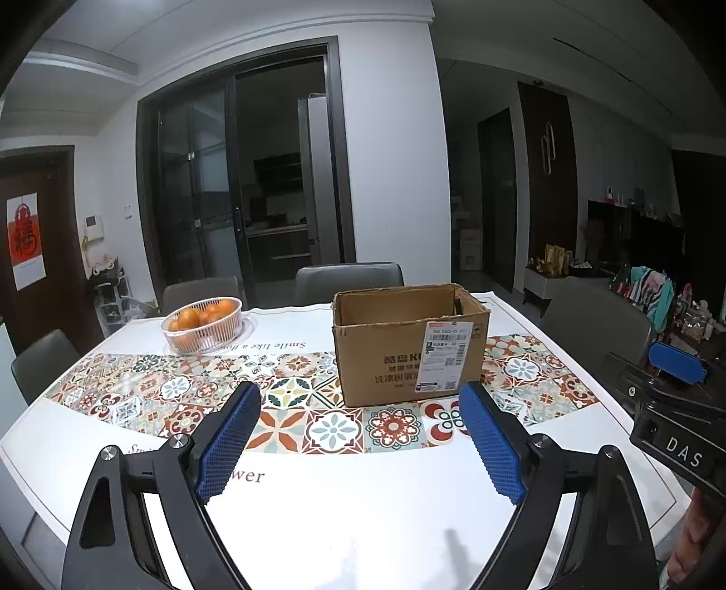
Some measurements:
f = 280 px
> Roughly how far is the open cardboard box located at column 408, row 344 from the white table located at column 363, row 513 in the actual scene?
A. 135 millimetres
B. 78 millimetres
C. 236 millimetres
C.
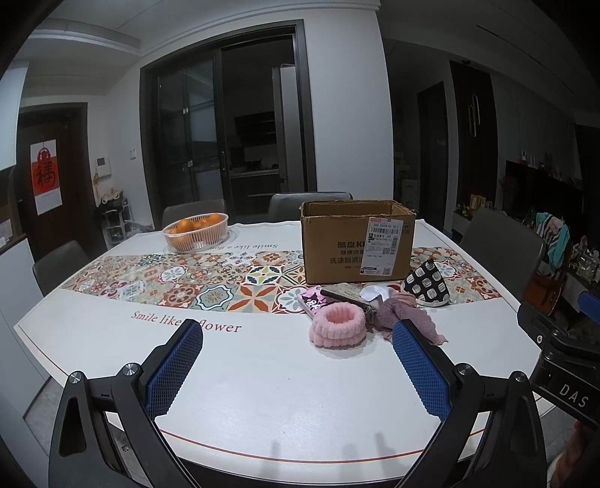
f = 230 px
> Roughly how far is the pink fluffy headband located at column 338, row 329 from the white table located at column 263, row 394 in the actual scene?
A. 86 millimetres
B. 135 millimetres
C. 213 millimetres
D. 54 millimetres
B.
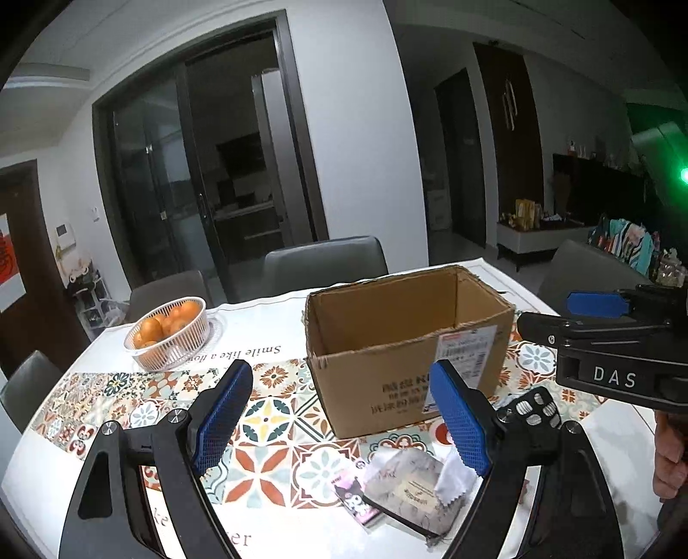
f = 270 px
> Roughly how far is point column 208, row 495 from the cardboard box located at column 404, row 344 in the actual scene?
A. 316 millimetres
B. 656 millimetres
A.
